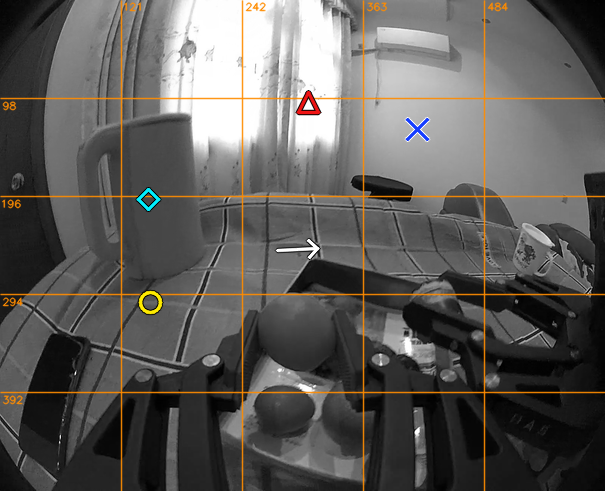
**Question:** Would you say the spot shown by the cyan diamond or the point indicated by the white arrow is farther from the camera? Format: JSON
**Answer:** {"value": "point indicated by the white arrow"}

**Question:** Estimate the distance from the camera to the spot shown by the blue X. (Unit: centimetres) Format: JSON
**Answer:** {"value_cm": 191.3}

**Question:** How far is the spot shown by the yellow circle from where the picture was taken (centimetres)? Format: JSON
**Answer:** {"value_cm": 23.0}

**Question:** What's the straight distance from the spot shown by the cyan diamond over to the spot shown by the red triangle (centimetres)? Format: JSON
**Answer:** {"value_cm": 174.7}

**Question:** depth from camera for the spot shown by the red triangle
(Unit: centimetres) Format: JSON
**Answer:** {"value_cm": 151.5}

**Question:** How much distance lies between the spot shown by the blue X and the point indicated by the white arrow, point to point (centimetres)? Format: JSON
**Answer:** {"value_cm": 241.0}

